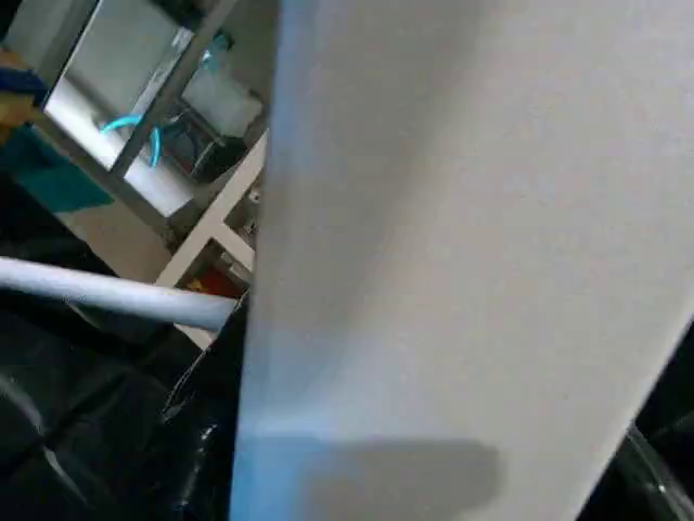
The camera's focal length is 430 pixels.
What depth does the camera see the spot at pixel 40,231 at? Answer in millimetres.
556 millimeters
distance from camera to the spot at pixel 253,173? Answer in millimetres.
1317 millimeters
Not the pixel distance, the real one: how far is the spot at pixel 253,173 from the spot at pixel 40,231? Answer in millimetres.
807 millimeters
